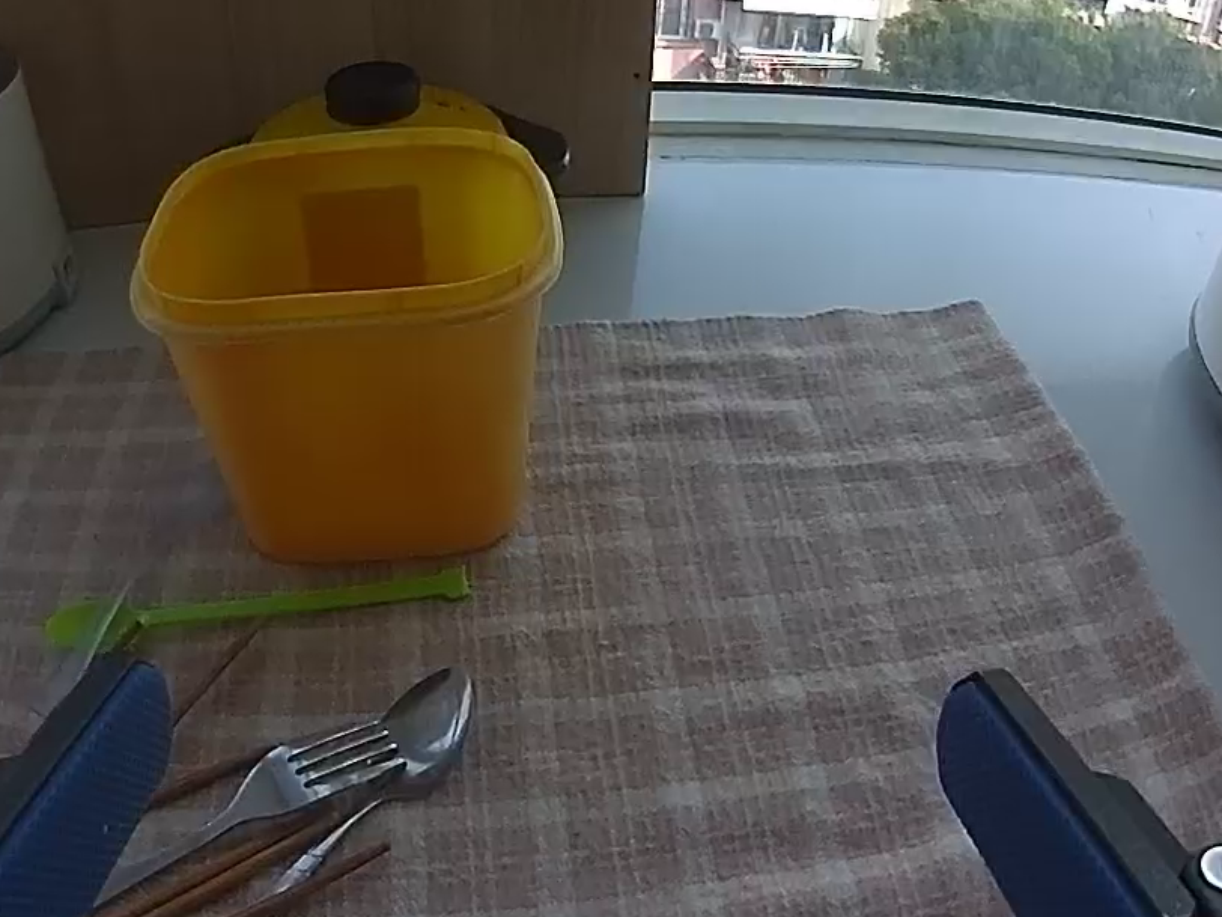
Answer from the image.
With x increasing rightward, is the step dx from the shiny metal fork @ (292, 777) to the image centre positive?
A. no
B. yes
B
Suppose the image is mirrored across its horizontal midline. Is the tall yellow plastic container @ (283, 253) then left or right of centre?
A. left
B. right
A
